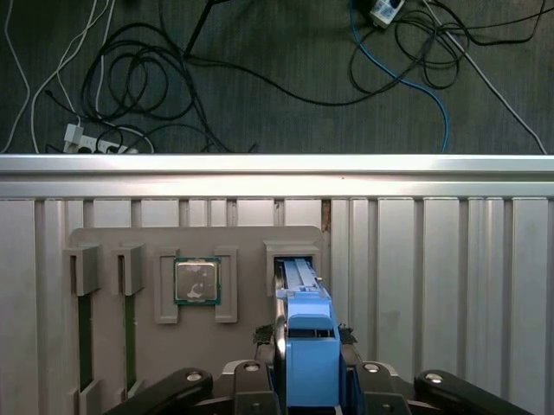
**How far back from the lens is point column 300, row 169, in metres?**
approximately 0.288m

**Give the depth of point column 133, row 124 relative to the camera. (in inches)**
approximately 43.4in

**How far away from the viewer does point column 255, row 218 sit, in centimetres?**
approximately 28.7cm

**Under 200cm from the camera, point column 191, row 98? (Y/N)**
Y

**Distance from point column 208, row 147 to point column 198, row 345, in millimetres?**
approximately 906mm

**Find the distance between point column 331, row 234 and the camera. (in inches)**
approximately 11.4in

